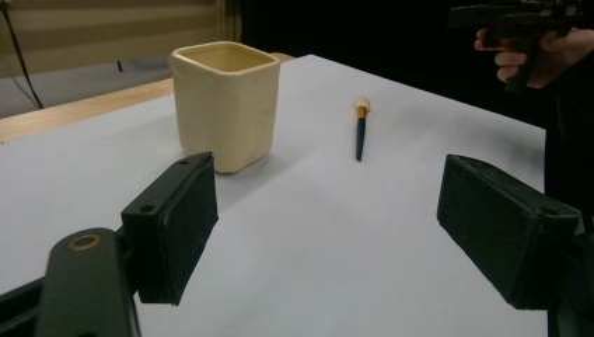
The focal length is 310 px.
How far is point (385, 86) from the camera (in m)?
0.609
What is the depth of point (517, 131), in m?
0.511
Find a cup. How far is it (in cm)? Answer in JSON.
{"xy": [219, 94], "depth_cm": 26.4}
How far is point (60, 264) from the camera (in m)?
0.057
